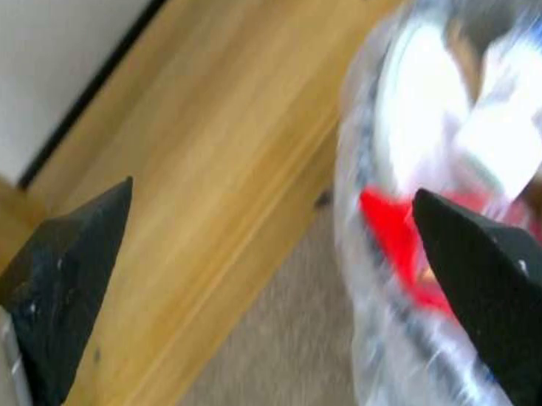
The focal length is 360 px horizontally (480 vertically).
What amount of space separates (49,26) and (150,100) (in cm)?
23.3

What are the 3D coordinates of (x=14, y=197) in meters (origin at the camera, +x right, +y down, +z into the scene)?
(-0.392, -0.006, 0.518)

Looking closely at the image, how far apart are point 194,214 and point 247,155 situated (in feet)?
0.278

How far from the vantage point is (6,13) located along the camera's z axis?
54.3 cm

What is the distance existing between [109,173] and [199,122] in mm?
153

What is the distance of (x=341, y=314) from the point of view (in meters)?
0.449

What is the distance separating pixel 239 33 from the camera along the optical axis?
20.13 inches

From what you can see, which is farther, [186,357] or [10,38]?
[10,38]

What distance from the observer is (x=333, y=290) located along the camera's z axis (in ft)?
1.513

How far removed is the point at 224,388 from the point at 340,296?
175 millimetres

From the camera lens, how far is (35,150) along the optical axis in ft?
2.164

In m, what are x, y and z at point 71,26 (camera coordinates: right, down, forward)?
(-0.354, -0.235, 0.611)

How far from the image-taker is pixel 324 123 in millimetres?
424

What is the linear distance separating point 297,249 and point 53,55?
1.647ft

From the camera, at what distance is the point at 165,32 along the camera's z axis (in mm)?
575

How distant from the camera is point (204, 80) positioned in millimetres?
507

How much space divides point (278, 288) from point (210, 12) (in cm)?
32.9

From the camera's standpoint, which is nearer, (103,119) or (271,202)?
(271,202)

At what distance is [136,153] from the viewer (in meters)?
0.508

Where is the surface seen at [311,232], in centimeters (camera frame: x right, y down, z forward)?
(5.4, 3.0, 49.2)
